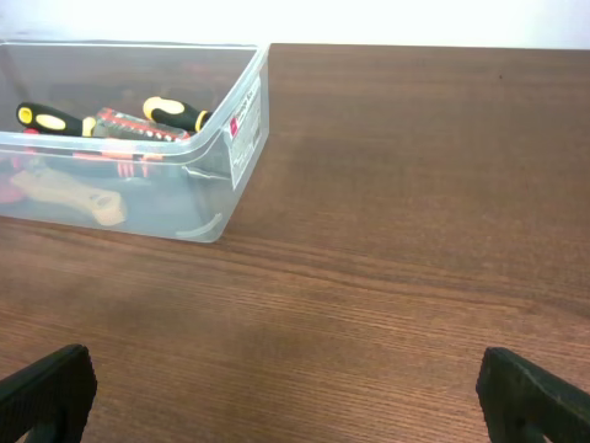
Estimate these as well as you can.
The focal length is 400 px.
(1) Is the surface at (368, 247) more than 16 cm from where the picture was taken?
Solution: yes
(2) Range to the white label (centimeters)?
Solution: ~30.7 cm
(3) What's the distance to the surface at (262, 129) from the camera position (centimeters)?
Solution: ~38.2 cm
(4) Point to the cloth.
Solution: not in frame
